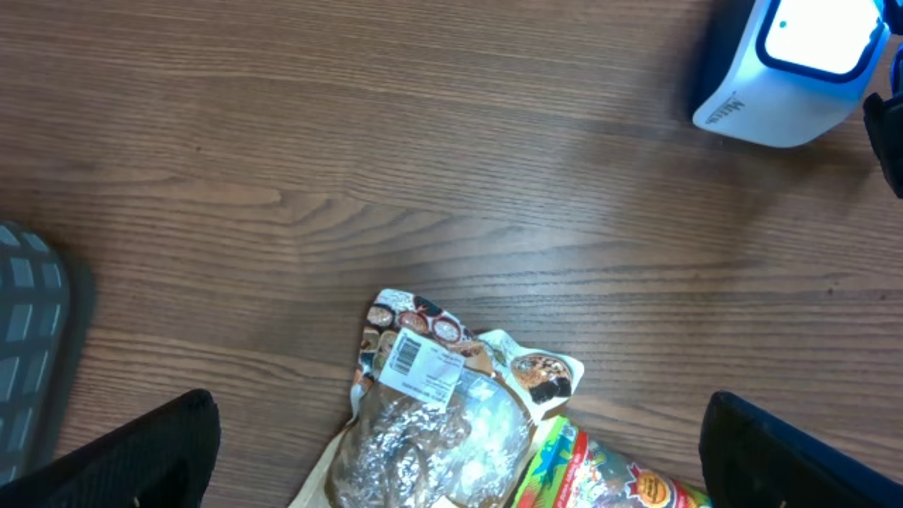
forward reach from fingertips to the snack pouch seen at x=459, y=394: 16 centimetres
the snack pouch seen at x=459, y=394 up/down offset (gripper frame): down by 14 centimetres
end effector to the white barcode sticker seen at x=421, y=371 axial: 17 centimetres
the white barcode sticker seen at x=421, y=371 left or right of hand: left
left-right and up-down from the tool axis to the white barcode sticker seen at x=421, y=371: left by 2 centimetres, down by 13 centimetres
